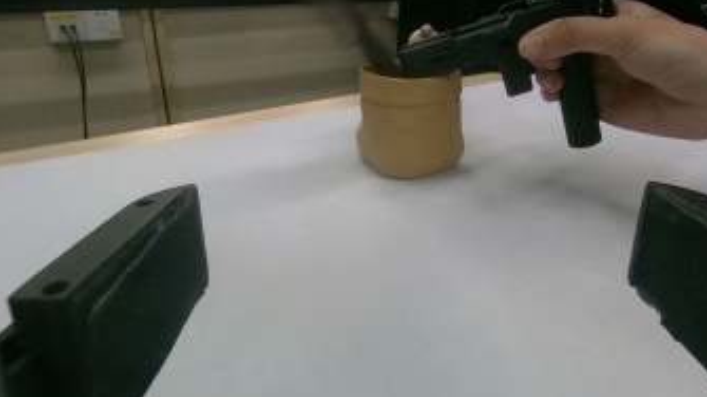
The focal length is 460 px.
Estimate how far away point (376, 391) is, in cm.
18.0
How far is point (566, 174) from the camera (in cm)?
36.5
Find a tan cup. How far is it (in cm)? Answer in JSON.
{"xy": [410, 138], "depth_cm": 33.1}
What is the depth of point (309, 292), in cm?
23.2
